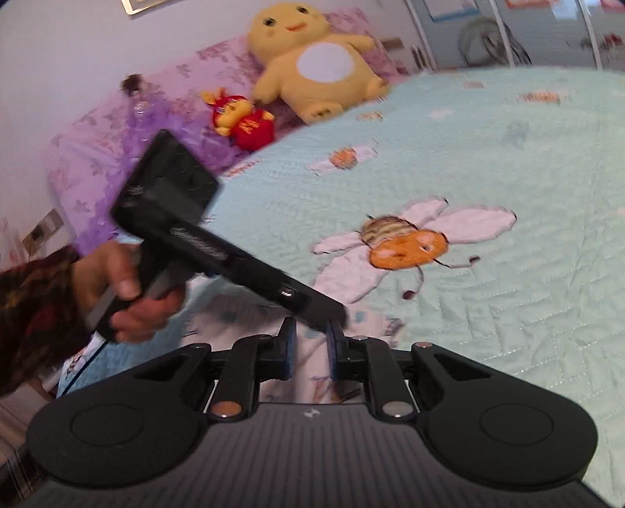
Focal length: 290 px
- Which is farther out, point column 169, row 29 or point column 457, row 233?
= point column 169, row 29
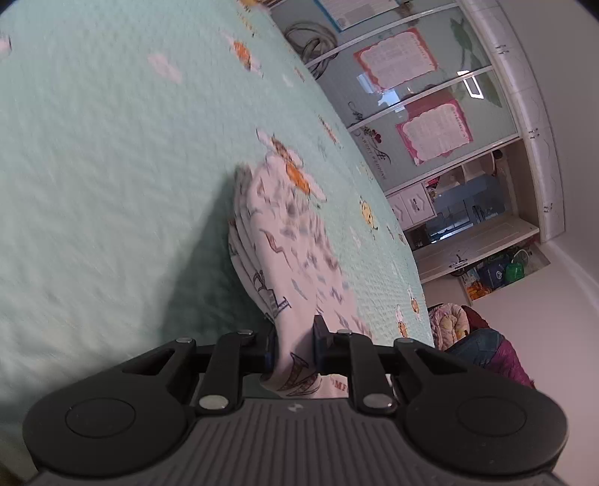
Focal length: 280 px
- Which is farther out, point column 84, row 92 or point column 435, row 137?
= point column 435, row 137
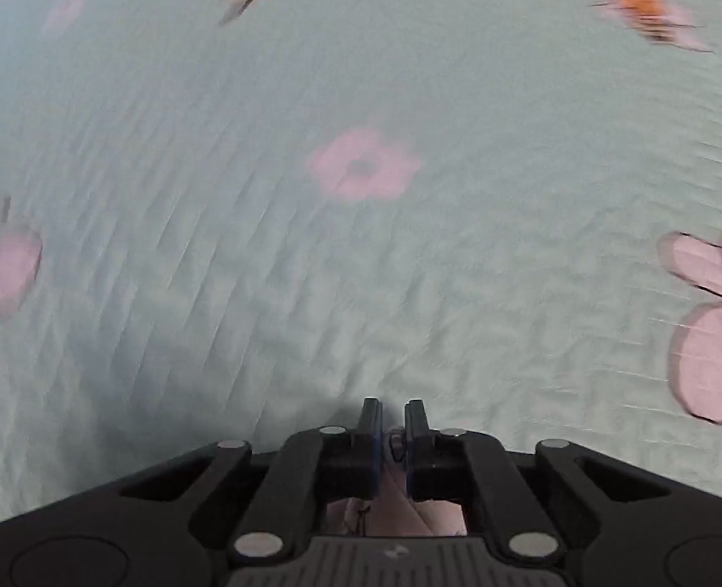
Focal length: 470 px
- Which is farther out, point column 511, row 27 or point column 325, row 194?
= point column 511, row 27
